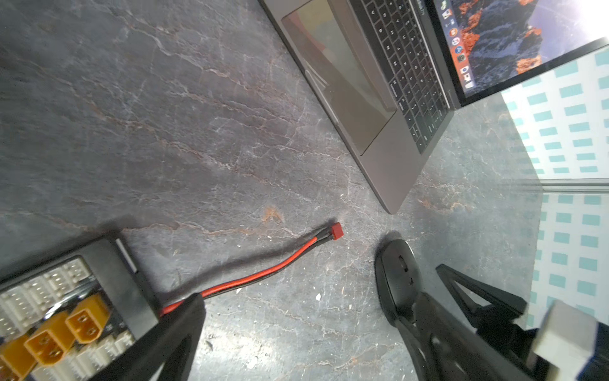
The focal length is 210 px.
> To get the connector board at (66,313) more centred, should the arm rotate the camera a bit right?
no
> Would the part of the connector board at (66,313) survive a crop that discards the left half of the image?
no
